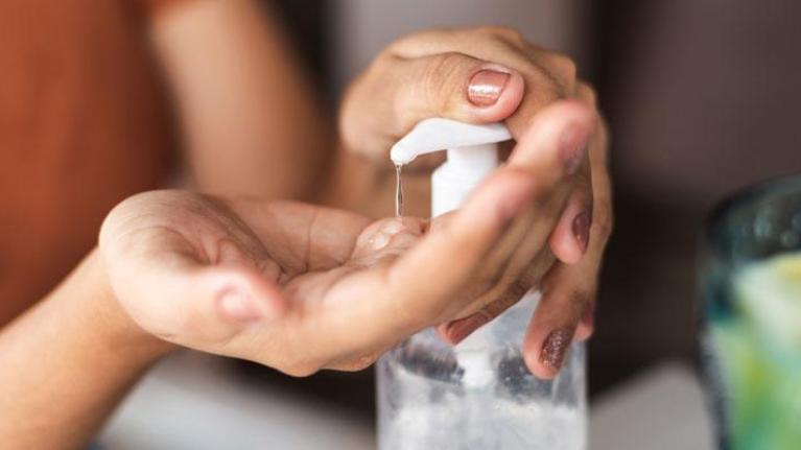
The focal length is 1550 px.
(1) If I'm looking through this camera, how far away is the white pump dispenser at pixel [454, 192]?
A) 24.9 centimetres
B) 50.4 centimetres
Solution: B)
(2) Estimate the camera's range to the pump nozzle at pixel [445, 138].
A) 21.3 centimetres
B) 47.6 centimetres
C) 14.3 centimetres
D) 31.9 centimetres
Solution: B)
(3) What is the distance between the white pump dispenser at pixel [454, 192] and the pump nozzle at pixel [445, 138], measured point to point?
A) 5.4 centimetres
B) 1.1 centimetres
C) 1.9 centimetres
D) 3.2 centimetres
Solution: D)
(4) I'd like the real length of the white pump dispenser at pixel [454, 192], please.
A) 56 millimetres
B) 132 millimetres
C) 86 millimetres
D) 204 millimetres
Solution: C)
